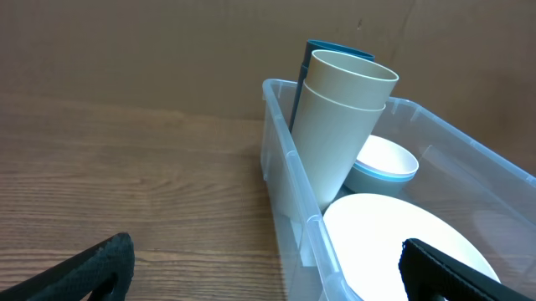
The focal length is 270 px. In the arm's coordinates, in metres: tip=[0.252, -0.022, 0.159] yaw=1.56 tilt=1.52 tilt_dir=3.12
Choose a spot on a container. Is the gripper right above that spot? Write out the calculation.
Container: at (470, 187)
Where the gripper would land: below the image
Gap right in the image ≈ 0.286 m
Gap up in the image ≈ 0.219 m
Image right, in the arm's axes = (cos(yaw), sin(yaw)) = (cos(1.56), sin(1.56)) = (0.011, 1.000)
Image up, in the arm's axes = (-sin(yaw), cos(yaw)) = (-1.000, 0.011)
Move = gap right × image right + gap up × image up = 0.286 × (0.011, 1.000) + 0.219 × (-1.000, 0.011) = (-0.216, 0.288) m
Target = tip + move = (0.252, -0.022) + (-0.216, 0.288) = (0.036, 0.266) m
Length of the move = √((-0.216)² + 0.288²) = 0.360 m
Lined up (within 0.02 m)? 0.360 ≥ 0.02, so no
